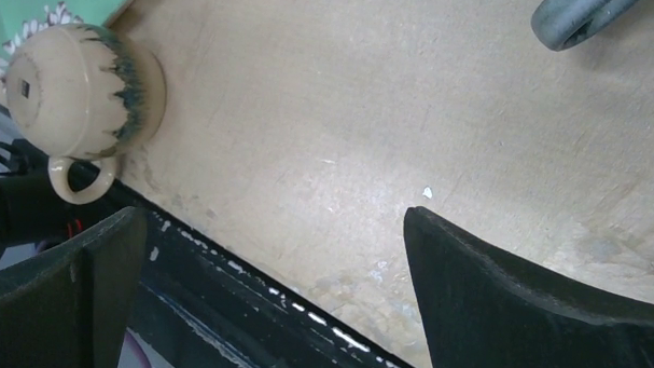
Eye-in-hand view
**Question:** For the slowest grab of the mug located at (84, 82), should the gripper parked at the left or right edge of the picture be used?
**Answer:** right

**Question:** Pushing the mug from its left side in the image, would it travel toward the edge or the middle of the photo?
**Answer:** the middle

